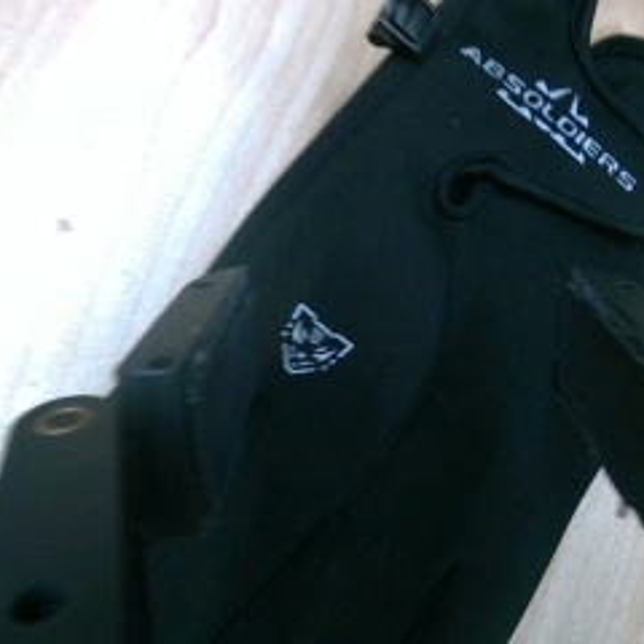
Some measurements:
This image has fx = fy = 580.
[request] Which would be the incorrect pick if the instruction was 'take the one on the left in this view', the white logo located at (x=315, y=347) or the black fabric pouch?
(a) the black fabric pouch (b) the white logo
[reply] (a)
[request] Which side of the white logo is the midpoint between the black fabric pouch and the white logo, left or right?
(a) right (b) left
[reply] (a)
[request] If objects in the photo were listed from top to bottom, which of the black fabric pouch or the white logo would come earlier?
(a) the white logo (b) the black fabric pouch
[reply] (b)
